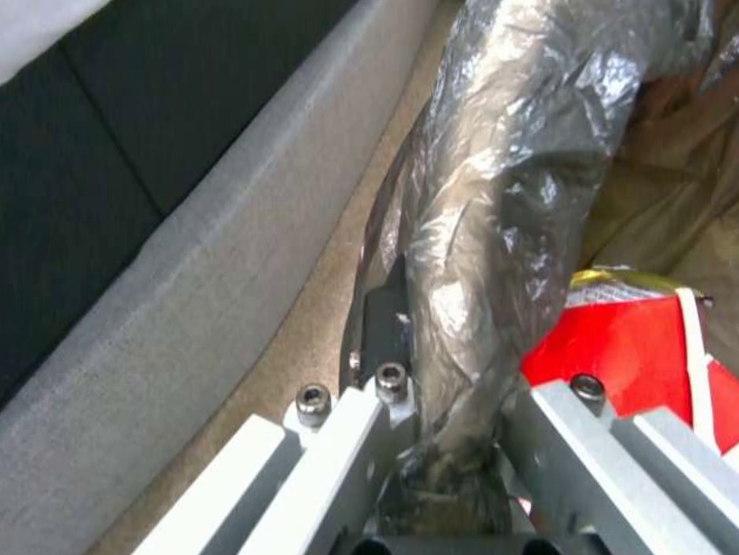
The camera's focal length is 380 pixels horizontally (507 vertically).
The spot at pixel x=65, y=521 is how far from the spot at pixel x=128, y=274, in millimetres? A rough figure will do. 181 millimetres
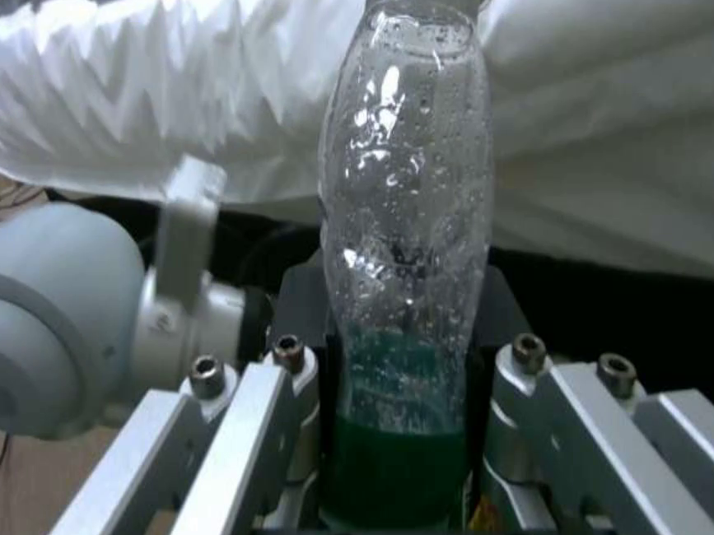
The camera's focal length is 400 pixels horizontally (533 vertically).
The spot at pixel x=601, y=97 is how far from the spot at pixel x=662, y=86, in millimetres? A rough figure will do. 33 millimetres
